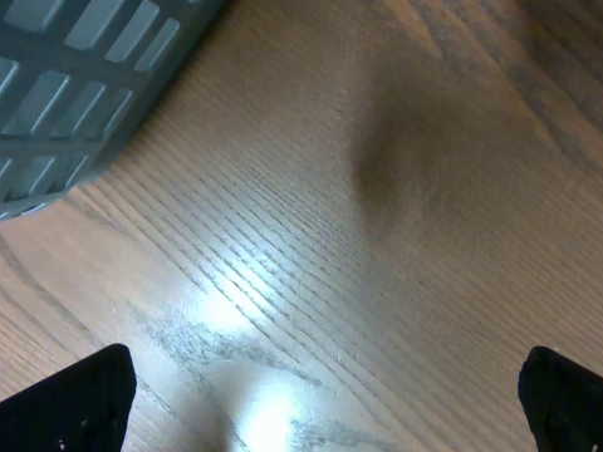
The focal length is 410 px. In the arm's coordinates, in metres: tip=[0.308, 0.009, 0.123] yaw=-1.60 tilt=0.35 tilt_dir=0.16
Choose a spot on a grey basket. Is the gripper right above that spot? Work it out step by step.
Grey basket: at (45, 70)
Where the gripper would land: (339, 260)
Error right in the picture ≈ -0.089 m
Error up in the picture ≈ 0.076 m
Picture right, in the arm's axes = (cos(yaw), sin(yaw)) = (cos(-1.60), sin(-1.60)) = (-0.029, -1.000)
Picture up, in the arm's axes = (-sin(yaw), cos(yaw)) = (1.000, -0.029)
Move = error right × picture right + error up × picture up = -0.089 × (-0.029, -1.000) + 0.076 × (1.000, -0.029) = (0.079, 0.087) m
New position = tip + move = (0.308, 0.009) + (0.079, 0.087) = (0.387, 0.096) m
Length of the move = √(0.079² + 0.087²) = 0.118 m
Lined up (within 0.02 m)? 0.118 ≥ 0.02, so no
